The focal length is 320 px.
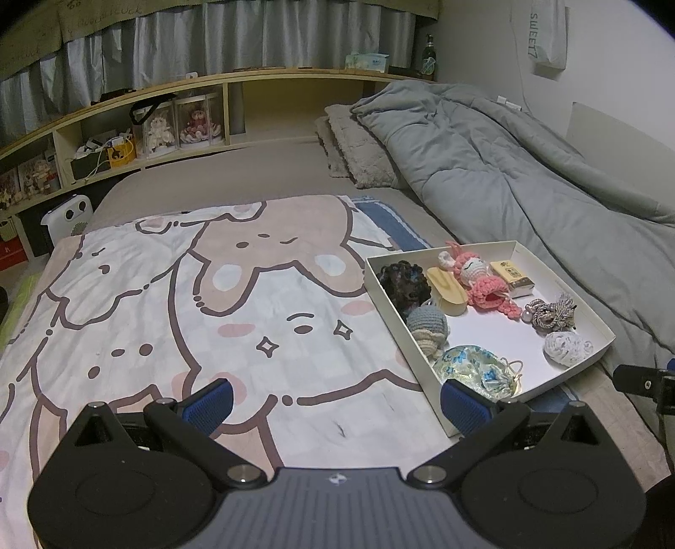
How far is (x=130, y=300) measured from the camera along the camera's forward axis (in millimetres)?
418

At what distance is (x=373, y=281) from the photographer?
432 mm

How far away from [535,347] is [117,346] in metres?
0.585

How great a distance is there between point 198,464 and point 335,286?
418mm

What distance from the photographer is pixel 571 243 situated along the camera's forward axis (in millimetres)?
436

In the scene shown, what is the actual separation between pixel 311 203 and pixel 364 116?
1.332 ft

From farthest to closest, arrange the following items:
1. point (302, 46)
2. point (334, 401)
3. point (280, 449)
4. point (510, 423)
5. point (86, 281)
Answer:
1. point (302, 46)
2. point (86, 281)
3. point (334, 401)
4. point (280, 449)
5. point (510, 423)

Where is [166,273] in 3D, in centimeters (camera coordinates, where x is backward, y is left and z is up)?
(-47.5, 28.9, 6.0)

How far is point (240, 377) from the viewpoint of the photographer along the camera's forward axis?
34.0 centimetres

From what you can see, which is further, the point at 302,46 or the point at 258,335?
the point at 302,46

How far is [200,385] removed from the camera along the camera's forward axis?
0.324m

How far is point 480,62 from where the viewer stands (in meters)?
0.948

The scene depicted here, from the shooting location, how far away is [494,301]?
43.4 cm

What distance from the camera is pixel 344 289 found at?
47.1 cm

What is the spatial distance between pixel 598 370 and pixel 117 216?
108.3cm

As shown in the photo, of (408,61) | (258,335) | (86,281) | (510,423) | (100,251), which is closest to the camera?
(510,423)

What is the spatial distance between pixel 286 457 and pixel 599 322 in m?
0.476

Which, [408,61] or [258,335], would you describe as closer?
[258,335]

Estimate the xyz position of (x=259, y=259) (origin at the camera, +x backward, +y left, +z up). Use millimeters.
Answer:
(-515, 131, 82)

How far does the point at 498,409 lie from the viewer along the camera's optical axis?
0.095m

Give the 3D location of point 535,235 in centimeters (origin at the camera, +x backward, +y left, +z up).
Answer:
(-50.3, -37.7, 14.1)

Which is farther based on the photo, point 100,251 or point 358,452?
point 100,251

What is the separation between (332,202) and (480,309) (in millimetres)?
398
